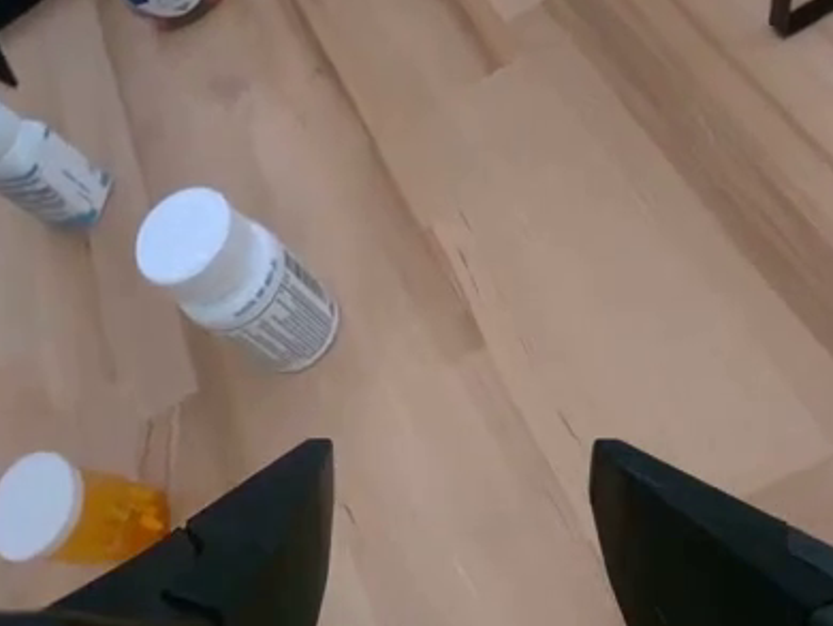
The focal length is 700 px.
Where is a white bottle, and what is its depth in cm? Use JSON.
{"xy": [208, 255], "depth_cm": 26.2}
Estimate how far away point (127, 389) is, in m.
0.376
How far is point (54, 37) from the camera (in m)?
0.534
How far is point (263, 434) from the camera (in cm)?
33.5
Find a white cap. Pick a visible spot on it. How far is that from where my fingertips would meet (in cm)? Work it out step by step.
Where the fingertips would meet: pixel (472, 463), depth: about 10.9 cm
White cap: pixel (37, 494), depth: about 28.4 cm
Ahead = object depth - fingertip depth = 28.4 - 10.9 = 17.5 cm
Right of the fingertips: about -16.1 cm
Down from the fingertips: about 4.3 cm
Total distance = sqrt(ahead^2 + right^2 + down^2) = sqrt(17.5^2 + (-16.1)^2 + 4.3^2) = 24.2 cm
